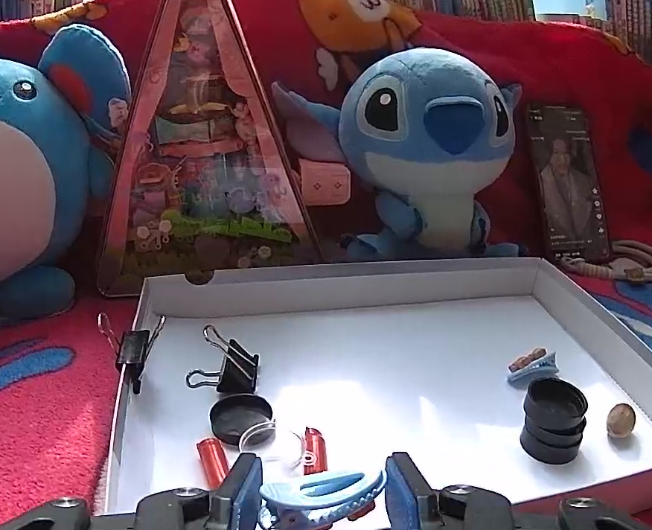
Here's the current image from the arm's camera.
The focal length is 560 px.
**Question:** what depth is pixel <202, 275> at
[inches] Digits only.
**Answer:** 14.7

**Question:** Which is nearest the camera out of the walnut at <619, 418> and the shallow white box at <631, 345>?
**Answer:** walnut

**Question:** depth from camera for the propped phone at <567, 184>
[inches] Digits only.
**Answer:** 20.4

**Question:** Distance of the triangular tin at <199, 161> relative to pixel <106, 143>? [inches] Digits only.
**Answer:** 3.0

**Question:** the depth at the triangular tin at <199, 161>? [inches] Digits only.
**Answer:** 15.9

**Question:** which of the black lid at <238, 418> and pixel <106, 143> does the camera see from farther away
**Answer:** pixel <106, 143>

